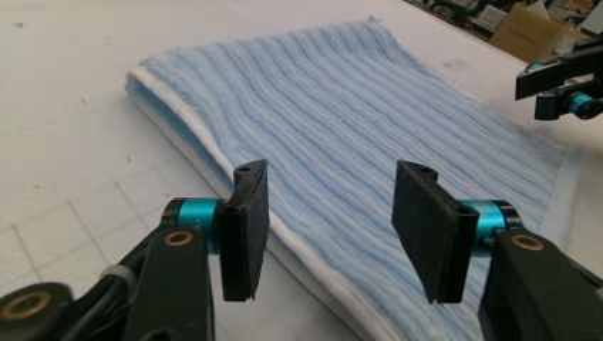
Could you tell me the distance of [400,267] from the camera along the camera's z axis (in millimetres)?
154

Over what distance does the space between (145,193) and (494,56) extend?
0.499 metres

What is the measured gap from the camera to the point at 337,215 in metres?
0.168

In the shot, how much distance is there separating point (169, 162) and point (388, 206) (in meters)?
0.126

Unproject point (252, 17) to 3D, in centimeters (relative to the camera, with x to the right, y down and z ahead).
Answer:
(-5.3, -16.4, 32.9)

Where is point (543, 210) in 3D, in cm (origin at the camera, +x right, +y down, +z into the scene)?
(17.2, 2.9, 21.7)

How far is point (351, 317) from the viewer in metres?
0.131

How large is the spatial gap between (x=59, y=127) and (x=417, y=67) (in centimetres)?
31.0

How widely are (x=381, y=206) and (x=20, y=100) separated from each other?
212mm

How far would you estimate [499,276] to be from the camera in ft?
0.207

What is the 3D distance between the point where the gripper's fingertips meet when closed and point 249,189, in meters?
0.039

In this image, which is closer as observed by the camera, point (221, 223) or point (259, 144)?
point (221, 223)

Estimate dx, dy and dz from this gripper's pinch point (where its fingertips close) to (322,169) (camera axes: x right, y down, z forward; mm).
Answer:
(3, -8, 76)

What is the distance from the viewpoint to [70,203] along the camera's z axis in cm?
13.6

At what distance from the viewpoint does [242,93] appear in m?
0.224

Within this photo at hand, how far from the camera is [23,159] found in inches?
5.73

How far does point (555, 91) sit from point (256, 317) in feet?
0.901

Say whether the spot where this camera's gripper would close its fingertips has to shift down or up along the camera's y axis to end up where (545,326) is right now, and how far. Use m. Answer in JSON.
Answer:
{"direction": "down", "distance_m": 0.016}

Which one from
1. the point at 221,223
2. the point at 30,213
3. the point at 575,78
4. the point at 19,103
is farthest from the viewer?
the point at 575,78

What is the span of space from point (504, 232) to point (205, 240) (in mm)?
65

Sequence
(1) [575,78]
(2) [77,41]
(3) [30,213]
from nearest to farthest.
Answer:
(3) [30,213]
(2) [77,41]
(1) [575,78]

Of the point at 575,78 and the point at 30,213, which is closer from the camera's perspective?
the point at 30,213

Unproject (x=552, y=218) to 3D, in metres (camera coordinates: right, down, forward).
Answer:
(0.175, 0.033, 0.214)

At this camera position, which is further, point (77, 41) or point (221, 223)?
point (77, 41)

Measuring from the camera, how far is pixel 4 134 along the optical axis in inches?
6.00

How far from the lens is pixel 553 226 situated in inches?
8.18

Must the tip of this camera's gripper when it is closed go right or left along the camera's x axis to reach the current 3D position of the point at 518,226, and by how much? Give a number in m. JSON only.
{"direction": "right", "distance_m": 0.043}
